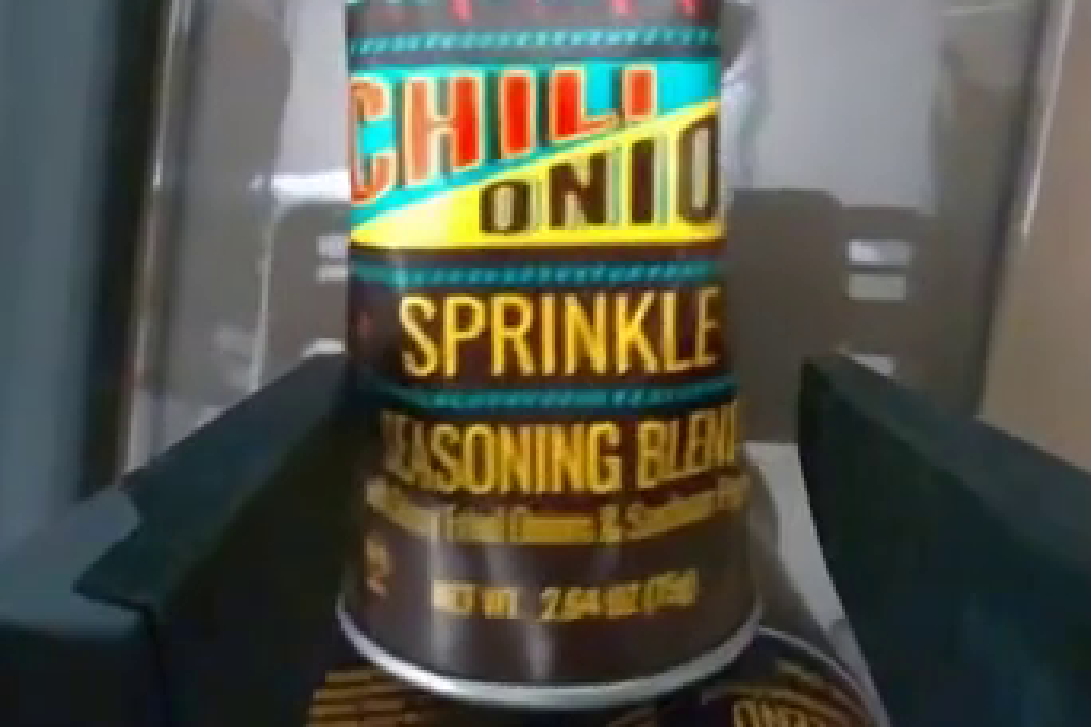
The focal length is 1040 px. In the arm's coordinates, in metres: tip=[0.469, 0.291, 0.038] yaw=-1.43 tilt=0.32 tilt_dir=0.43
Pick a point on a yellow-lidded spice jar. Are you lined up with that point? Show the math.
Yellow-lidded spice jar: at (543, 196)
Where the gripper would land: (582, 413)
Error right in the picture ≈ -0.003 m
Error up in the picture ≈ 0.023 m
Picture right, in the arm's axes = (cos(yaw), sin(yaw)) = (cos(-1.43), sin(-1.43)) = (0.140, -0.990)
Picture up, in the arm's axes = (-sin(yaw), cos(yaw)) = (0.990, 0.140)
Move = error right * picture right + error up * picture up = -0.003 * (0.140, -0.990) + 0.023 * (0.990, 0.140) = (0.022, 0.006) m
New position = tip + move = (0.469, 0.291) + (0.022, 0.006) = (0.491, 0.297) m
Distance to move = sqrt(0.022^2 + 0.006^2) = 0.023 m
Lined up (within 0.02 m)? 0.023 >= 0.02, so no
